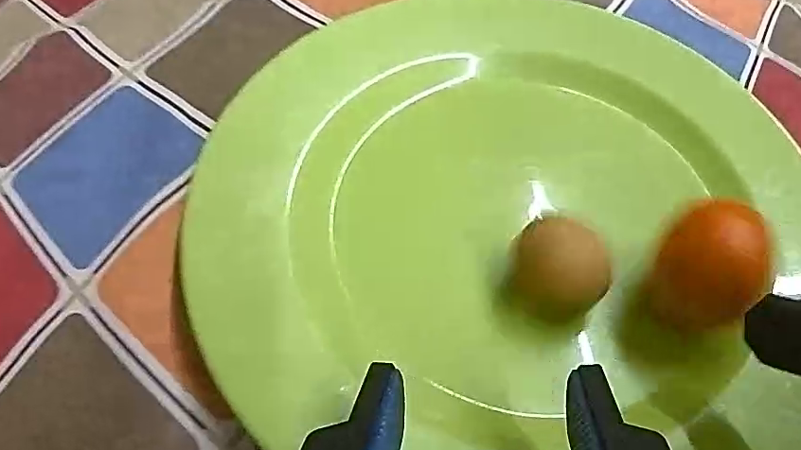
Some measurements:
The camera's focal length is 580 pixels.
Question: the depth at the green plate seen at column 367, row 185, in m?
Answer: 0.188

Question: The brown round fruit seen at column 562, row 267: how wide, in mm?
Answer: 29

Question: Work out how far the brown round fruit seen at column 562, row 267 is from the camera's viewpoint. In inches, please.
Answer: 6.3

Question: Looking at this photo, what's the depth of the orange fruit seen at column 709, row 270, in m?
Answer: 0.152

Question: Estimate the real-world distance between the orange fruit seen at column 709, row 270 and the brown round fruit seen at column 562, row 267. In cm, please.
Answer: 4.1

